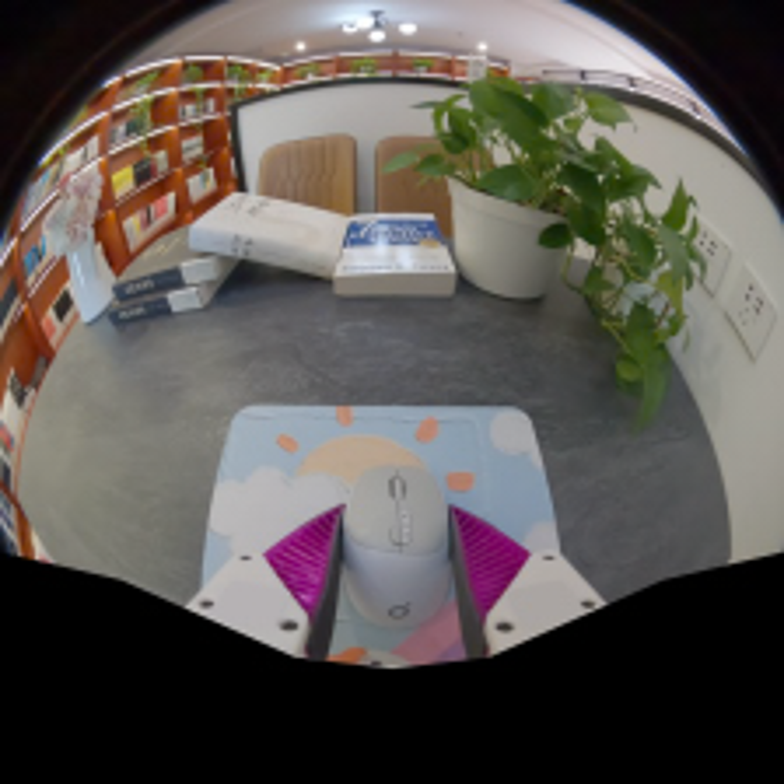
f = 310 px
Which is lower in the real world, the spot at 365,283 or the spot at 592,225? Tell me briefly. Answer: Of the spot at 365,283 and the spot at 592,225, the spot at 365,283 is lower.
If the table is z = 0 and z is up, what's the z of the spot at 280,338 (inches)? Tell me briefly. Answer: Measured up from the table, the spot at 280,338 is at 0.0 in.
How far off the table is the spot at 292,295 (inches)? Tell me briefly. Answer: Relative to the table, the height of the spot at 292,295 is 0.0 in.
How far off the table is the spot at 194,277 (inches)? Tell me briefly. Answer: Relative to the table, the height of the spot at 194,277 is 1.7 in.
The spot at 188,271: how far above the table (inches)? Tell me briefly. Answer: Relative to the table, the height of the spot at 188,271 is 2.1 in.
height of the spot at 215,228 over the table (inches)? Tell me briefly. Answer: Relative to the table, the height of the spot at 215,228 is 3.9 in.
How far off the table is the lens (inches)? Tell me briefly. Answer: The lens's height over the table is 8.1 in.
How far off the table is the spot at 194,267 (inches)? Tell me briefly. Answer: Measured up from the table, the spot at 194,267 is at 2.2 in.
